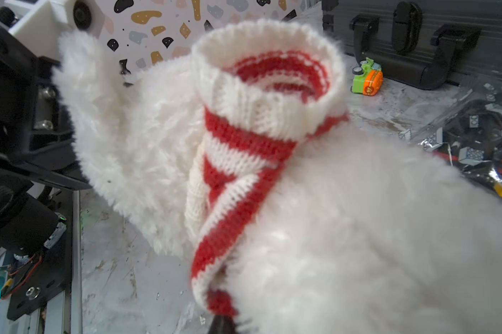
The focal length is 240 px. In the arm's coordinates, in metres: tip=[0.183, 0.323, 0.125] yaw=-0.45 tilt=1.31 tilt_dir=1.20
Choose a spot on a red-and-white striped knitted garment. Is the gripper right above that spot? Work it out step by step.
Red-and-white striped knitted garment: at (249, 143)
Where the gripper would land: (235, 314)
Error right in the picture ≈ 0.023 m
Error up in the picture ≈ 0.014 m
Picture right, in the arm's axes = (cos(yaw), sin(yaw)) = (cos(-0.45), sin(-0.45)) = (0.900, -0.435)
Picture up, in the arm's axes = (-sin(yaw), cos(yaw)) = (0.435, 0.900)
Move = error right × picture right + error up × picture up = 0.023 × (0.900, -0.435) + 0.014 × (0.435, 0.900) = (0.027, 0.003) m
Goal = tip + move = (0.183, 0.323) + (0.027, 0.003) = (0.210, 0.326) m
Distance to move = √(0.027² + 0.003²) = 0.027 m
Lined up (within 0.02 m)? 0.027 ≥ 0.02, so no
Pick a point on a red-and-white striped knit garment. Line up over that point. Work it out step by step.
Red-and-white striped knit garment: at (240, 168)
Where the gripper would land: (235, 314)
Error right in the picture ≈ 0.019 m
Error up in the picture ≈ 0.012 m
Picture right, in the arm's axes = (cos(yaw), sin(yaw)) = (cos(-0.45), sin(-0.45)) = (0.900, -0.435)
Picture up, in the arm's axes = (-sin(yaw), cos(yaw)) = (0.435, 0.900)
Move = error right × picture right + error up × picture up = 0.019 × (0.900, -0.435) + 0.012 × (0.435, 0.900) = (0.022, 0.003) m
Goal = tip + move = (0.183, 0.323) + (0.022, 0.003) = (0.205, 0.326) m
Distance to move = √(0.022² + 0.003²) = 0.022 m
Already lined up (within 0.02 m)? 0.022 ≥ 0.02, so no
